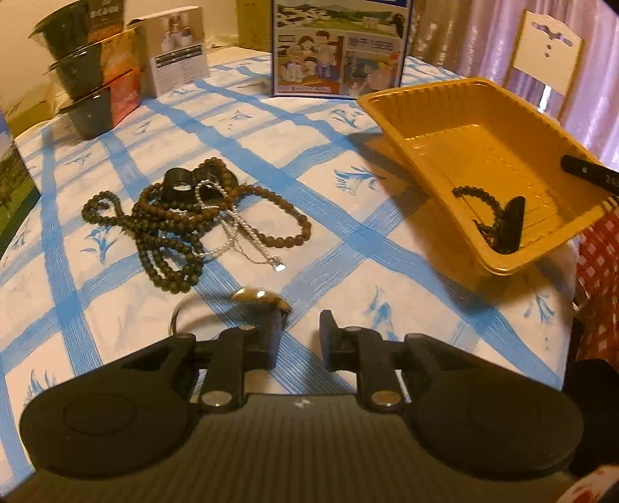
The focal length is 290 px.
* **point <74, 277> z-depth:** 20cm
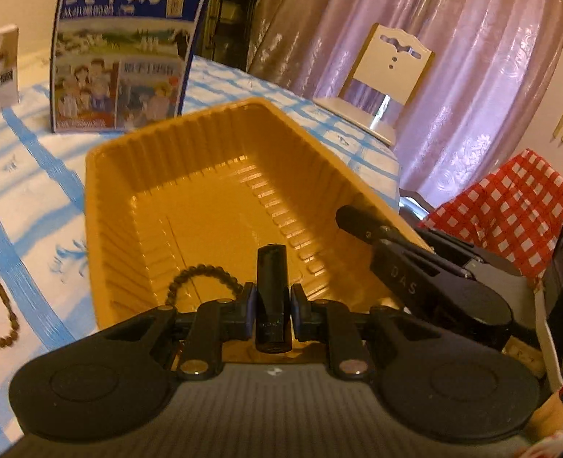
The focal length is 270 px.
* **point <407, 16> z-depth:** 103cm
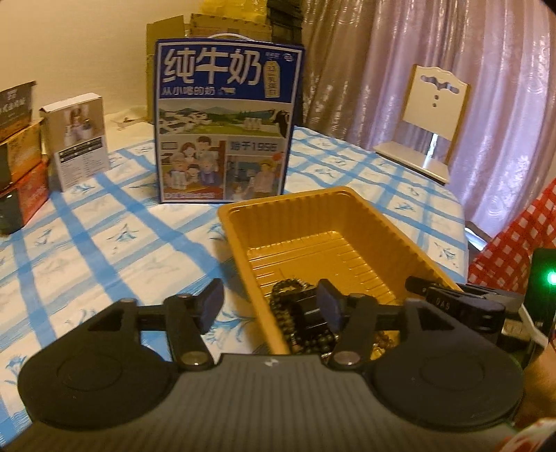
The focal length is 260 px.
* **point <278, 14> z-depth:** 128cm
